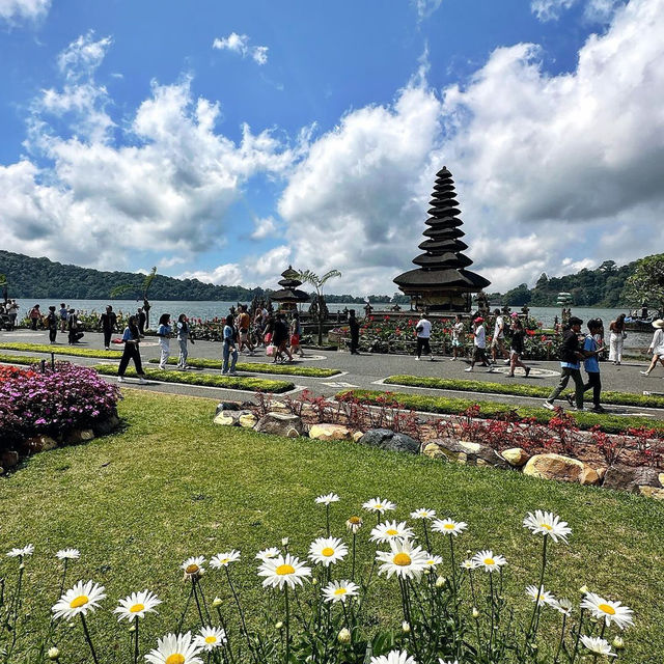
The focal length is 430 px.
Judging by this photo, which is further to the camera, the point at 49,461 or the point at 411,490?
the point at 49,461

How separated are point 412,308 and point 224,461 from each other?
33.6 metres

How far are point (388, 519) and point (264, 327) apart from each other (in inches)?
807

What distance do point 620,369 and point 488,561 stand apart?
18.0 m

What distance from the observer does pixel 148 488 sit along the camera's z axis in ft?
17.5

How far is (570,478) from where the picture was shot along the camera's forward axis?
5.74 metres

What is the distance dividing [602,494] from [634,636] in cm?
254

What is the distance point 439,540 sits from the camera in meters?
4.12

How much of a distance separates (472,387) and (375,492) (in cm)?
774

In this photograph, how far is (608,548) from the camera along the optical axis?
411cm

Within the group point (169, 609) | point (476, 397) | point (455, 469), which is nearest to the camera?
point (169, 609)

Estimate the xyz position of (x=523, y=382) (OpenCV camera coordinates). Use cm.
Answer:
(608, 160, 1361)

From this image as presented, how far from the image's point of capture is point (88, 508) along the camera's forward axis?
15.7 ft

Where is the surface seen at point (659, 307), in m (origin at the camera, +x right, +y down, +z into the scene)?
(32.06, -2.39, 41.97)

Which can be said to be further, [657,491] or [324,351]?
[324,351]

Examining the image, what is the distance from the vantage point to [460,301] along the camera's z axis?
38.0 metres

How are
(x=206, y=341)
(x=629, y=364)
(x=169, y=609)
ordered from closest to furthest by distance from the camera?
1. (x=169, y=609)
2. (x=629, y=364)
3. (x=206, y=341)

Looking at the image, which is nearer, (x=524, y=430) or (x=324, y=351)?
(x=524, y=430)

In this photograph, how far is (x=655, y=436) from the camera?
658 cm

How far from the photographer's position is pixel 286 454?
6.54 meters

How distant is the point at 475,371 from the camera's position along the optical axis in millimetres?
15695

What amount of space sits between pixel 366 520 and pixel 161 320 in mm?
11697

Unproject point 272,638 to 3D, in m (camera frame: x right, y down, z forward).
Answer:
(-0.30, 1.55, 2.16)
